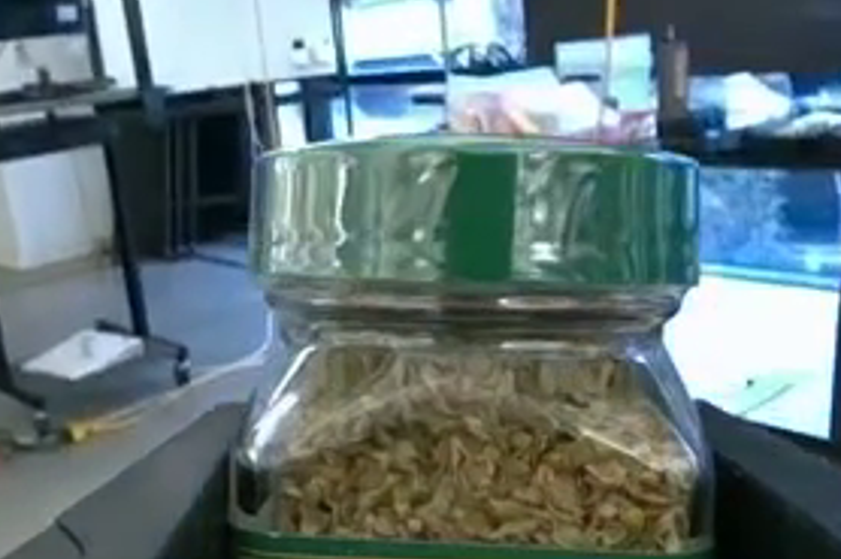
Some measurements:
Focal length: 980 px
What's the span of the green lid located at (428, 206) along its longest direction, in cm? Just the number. 4.1
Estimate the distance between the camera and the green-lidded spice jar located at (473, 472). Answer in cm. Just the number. 8.3
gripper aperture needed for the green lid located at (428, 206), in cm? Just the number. 1.3
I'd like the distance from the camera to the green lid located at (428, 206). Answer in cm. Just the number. 8.4
